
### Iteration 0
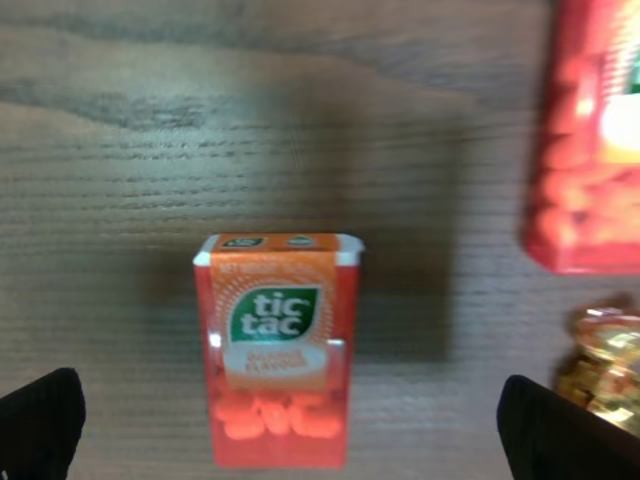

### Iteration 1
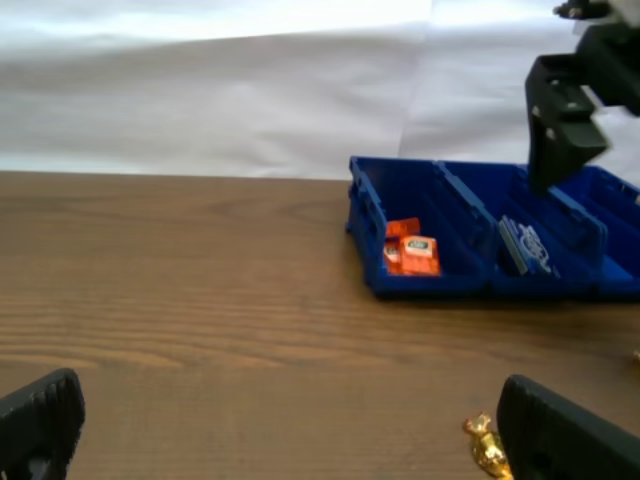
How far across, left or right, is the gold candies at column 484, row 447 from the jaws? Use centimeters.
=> That's 12.1 centimetres to the right.

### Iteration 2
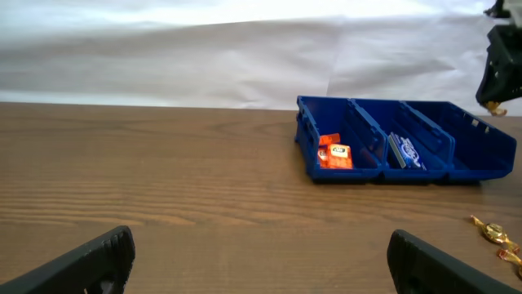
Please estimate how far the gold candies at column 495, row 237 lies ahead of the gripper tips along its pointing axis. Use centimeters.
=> About 17.9 centimetres, forward only.

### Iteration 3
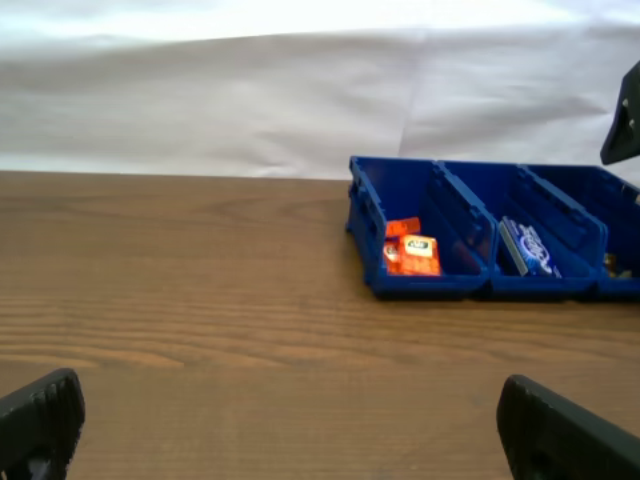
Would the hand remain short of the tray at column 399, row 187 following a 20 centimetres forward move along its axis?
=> yes
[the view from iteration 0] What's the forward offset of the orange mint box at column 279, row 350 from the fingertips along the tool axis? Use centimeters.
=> Close to 1.1 centimetres.
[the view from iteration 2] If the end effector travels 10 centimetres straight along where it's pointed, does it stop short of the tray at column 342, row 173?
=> yes
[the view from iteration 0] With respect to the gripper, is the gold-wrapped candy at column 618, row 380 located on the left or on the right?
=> The gold-wrapped candy at column 618, row 380? right.
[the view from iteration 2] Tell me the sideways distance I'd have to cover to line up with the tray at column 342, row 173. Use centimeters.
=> Estimate: 10.9 centimetres to the right.
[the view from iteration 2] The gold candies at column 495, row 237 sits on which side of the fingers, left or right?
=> Right, that's it.
